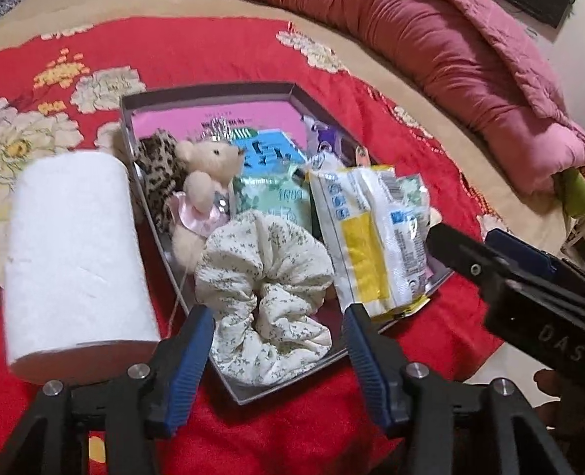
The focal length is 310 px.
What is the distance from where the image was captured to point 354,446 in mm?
163

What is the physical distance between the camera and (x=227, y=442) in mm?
146

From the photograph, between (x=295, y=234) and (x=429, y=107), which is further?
(x=429, y=107)

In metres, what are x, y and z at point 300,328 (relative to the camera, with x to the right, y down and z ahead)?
(0.005, 0.053, 0.174)

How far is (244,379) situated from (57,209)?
0.14 m

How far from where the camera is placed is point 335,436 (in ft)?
0.54

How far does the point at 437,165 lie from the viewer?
406 mm

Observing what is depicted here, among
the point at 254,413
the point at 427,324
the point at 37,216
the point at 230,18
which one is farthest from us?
the point at 230,18

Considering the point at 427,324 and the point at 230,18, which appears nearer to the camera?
the point at 427,324

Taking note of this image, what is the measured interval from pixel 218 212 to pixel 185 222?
21 mm

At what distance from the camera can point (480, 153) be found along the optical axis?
502mm

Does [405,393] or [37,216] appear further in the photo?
[37,216]

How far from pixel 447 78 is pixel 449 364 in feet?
1.95

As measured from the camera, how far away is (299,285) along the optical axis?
7.03 inches

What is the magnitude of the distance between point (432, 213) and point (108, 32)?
619 mm

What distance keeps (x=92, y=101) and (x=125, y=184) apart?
0.25 m

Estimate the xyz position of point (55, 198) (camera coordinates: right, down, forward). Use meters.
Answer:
(-0.129, -0.021, 0.129)

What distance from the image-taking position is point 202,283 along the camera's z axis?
0.552ft

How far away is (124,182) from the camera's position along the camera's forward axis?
17.1cm

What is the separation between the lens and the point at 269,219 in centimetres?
17.5

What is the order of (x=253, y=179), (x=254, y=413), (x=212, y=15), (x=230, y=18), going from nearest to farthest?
(x=254, y=413) < (x=253, y=179) < (x=230, y=18) < (x=212, y=15)

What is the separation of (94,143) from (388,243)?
0.955ft

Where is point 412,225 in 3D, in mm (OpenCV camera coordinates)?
(83, -8, 200)
